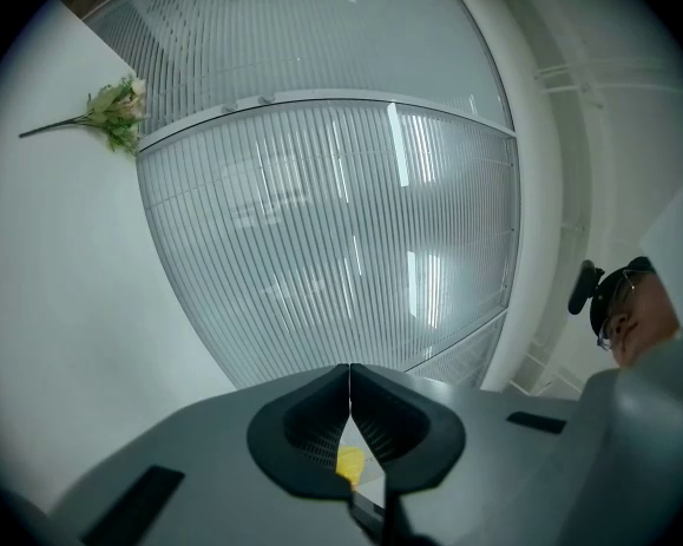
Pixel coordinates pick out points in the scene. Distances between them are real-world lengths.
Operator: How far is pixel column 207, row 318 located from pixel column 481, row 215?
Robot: approximately 108.4 cm
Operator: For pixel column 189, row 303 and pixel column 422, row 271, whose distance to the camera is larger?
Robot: pixel column 422, row 271
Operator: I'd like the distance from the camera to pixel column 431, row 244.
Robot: approximately 58.8 cm
